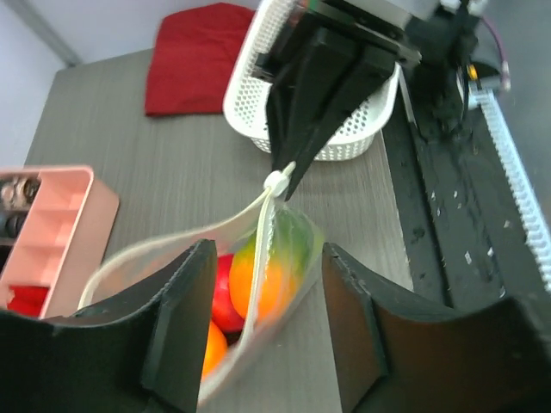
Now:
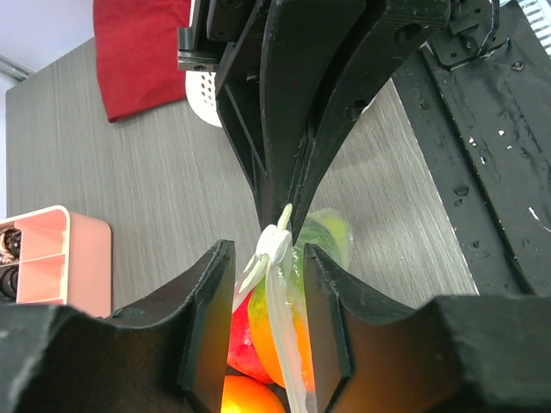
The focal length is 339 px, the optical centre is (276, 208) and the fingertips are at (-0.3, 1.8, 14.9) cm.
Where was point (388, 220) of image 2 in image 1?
[358, 242]
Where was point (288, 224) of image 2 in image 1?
[289, 175]
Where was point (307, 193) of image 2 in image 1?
[306, 161]
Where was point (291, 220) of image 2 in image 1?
[292, 174]
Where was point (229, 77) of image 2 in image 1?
[279, 84]
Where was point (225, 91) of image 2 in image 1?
[273, 93]
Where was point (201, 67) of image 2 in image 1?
[263, 77]
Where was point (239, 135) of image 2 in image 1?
[274, 120]
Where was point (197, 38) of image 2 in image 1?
[268, 59]
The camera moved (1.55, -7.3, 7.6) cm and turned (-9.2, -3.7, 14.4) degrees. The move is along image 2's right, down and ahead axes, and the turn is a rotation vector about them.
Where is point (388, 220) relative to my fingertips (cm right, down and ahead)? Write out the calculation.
Same point in image 1: (358, 242)
Lens distortion: small
Corrected for the turn = (358, 242) rotated by (9.2, 3.7, -14.4) degrees = (381, 163)
Shift in y = 163 - 220 = -57 px
Pixels from centre = 163 - 208 = -45 px
Depth = (focal length * move down - pixels from centre * move ahead) / shift = (339 * (-7.3) - (-45) * 7.6) / (-57) = (-2474.7 - (-342)) / (-57) = -2132.7 / (-57) = 37.4 cm
Right of the camera = (x - centre x) * depth / focal length = (388 - 276) * 37.4 / 339 = 12.4 cm
Down from the camera = (y - centre y) * depth / focal length = (220 - 208) * 37.4 / 339 = 1.3 cm
From the fingertips = (right, down, depth) - fingertips = (12.4, 1.3, 37.4) - (-0.3, 1.8, 14.9) = (12.7, -0.5, 22.5) cm
Between the fingers? no
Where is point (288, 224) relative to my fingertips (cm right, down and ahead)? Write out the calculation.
Same point in image 1: (289, 175)
Lens distortion: small
Corrected for the turn = (289, 175) rotated by (9.2, 3.7, -14.4) degrees = (296, 114)
Shift in y = 114 - 224 = -110 px
Pixels from centre = 114 - 208 = -94 px
Depth = (focal length * move down - pixels from centre * move ahead) / shift = (339 * (-7.3) - (-94) * 7.6) / (-110) = (-2474.7 - (-714.4)) / (-110) = -1760.3 / (-110) = 16.0 cm
Right of the camera = (x - centre x) * depth / focal length = (288 - 276) * 16.0 / 339 = 0.6 cm
Down from the camera = (y - centre y) * depth / focal length = (224 - 208) * 16.0 / 339 = 0.8 cm
From the fingertips = (right, down, depth) - fingertips = (0.6, 0.8, 16.0) - (-0.3, 1.8, 14.9) = (0.9, -1.0, 1.1) cm
Between the fingers? maybe
